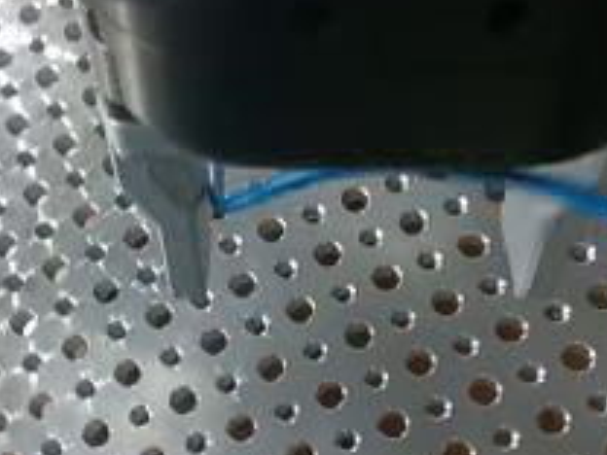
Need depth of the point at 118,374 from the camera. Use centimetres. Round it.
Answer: It's roughly 27 centimetres from the lens.
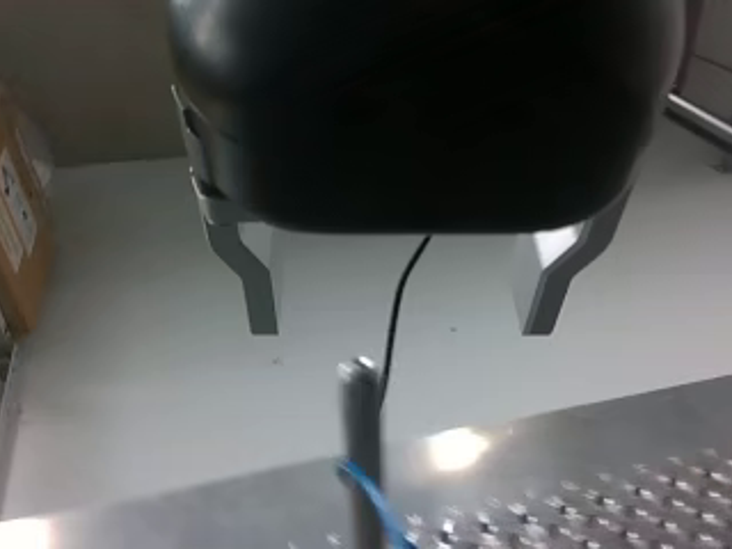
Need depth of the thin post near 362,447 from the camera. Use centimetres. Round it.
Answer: It's roughly 19 centimetres from the lens.
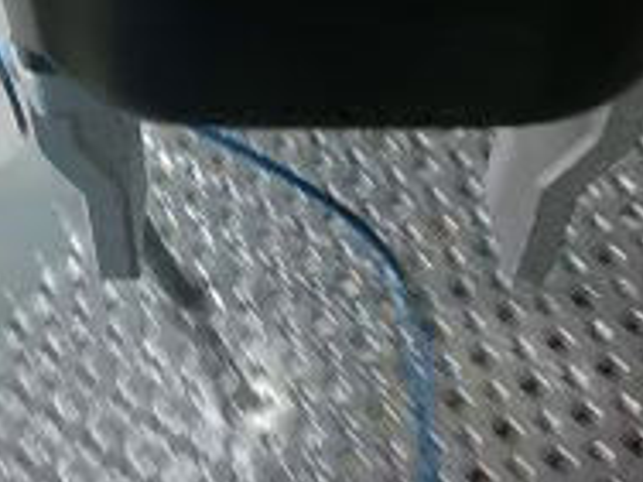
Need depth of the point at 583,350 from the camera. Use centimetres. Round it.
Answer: It's roughly 39 centimetres from the lens.
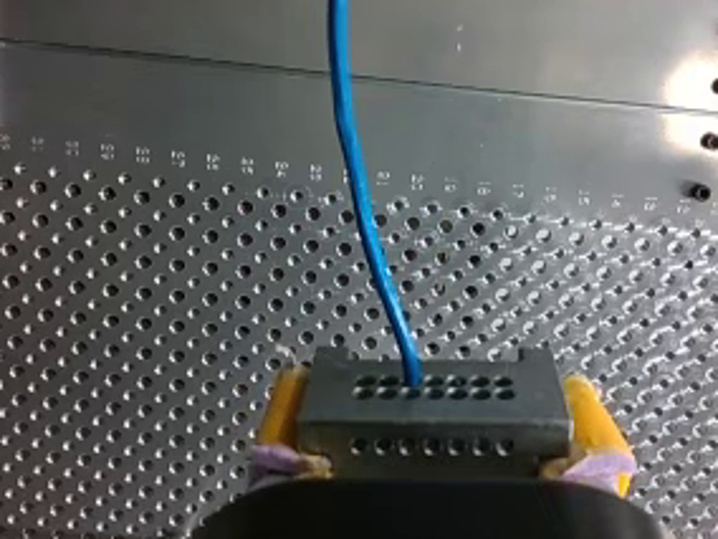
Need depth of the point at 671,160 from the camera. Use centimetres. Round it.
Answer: It's roughly 43 centimetres from the lens.
